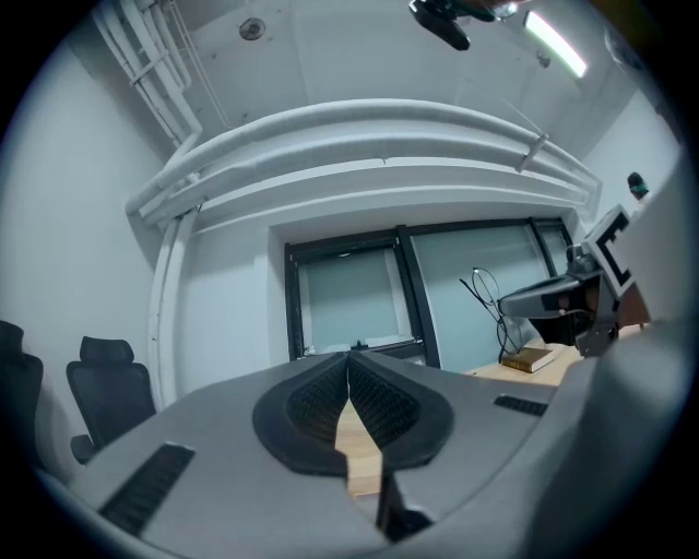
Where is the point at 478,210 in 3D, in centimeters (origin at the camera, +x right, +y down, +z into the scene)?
(109.0, -55.3, 110.5)

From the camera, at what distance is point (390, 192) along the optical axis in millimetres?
1048

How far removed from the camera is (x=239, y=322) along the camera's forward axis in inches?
33.48

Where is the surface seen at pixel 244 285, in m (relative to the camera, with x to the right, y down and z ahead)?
(-0.641, 0.057, 0.917)

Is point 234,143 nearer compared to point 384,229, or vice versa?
point 234,143

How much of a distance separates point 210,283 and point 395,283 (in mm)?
1338

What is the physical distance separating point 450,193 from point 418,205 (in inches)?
11.78

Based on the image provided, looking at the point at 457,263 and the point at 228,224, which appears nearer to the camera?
the point at 228,224

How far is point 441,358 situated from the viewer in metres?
1.022

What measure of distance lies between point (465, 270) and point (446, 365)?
77.2cm

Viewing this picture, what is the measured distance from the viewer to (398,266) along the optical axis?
4.037ft

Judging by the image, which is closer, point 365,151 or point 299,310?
point 365,151

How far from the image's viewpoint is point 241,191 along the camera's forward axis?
98.6 cm

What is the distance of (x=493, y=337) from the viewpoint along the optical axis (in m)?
1.028

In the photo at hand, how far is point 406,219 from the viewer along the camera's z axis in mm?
1183

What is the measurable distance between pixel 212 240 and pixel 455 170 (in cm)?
192.7

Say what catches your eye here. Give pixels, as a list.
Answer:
- glasses (485,292)

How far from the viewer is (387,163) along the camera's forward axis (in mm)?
954
